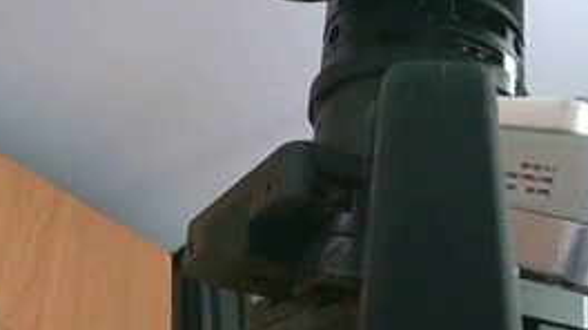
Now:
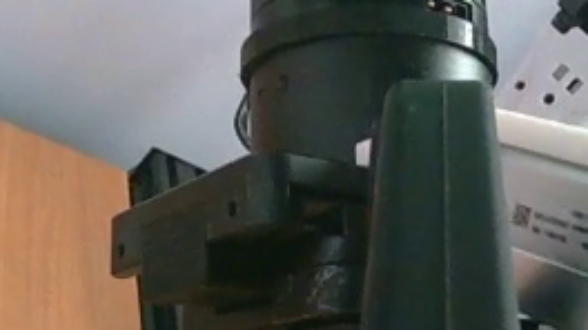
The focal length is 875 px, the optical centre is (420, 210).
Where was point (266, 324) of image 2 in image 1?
moved
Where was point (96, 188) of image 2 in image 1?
[141, 268]
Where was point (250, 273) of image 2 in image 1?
moved
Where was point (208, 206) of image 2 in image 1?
moved
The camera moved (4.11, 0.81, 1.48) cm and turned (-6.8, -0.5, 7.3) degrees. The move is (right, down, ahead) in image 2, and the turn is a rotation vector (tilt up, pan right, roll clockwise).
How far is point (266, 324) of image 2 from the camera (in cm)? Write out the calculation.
In image 1: it moved, so can't triangulate
Depth: about 16.3 cm
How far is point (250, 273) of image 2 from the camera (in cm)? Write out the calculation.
In image 1: it moved, so can't triangulate
Depth: about 16.1 cm
